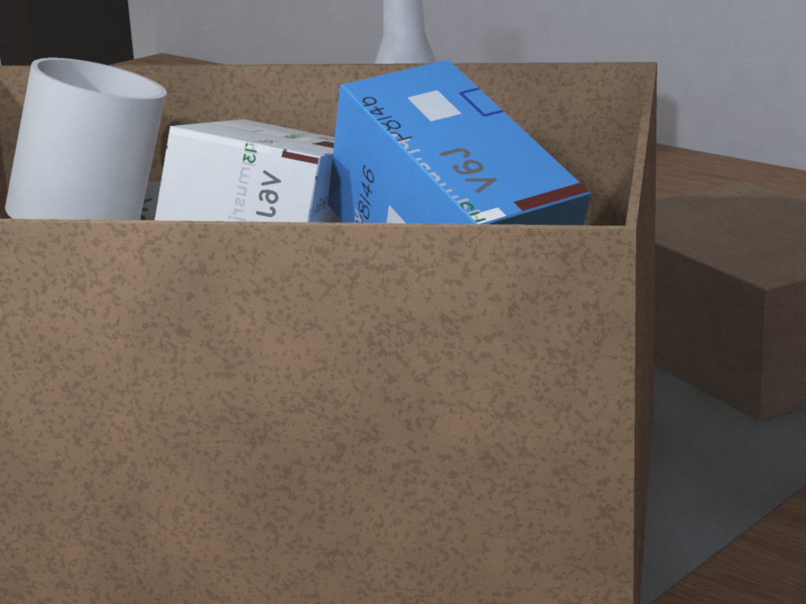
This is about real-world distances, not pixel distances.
The distance from the point at (545,495) to the point at (425,469) is 0.051 metres.
The distance from the mug at (84,142) to the point at (149,392) is 0.189 metres.
The distance from the point at (90,480) to the point at (546,253) is 0.230 metres.
